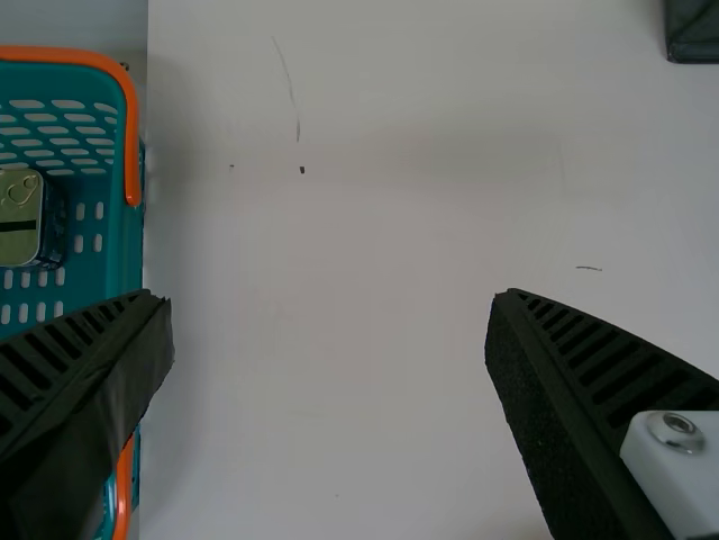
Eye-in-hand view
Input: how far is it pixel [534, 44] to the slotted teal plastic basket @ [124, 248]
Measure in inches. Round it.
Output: roughly 16 inches
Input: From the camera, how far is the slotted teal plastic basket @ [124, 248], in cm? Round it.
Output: roughly 29 centimetres
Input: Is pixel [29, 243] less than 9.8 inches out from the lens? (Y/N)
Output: N
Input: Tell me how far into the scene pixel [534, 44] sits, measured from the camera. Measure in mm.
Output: roughly 411 millimetres
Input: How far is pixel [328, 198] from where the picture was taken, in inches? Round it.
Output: roughly 14 inches
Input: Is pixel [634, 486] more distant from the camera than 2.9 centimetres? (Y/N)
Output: Y
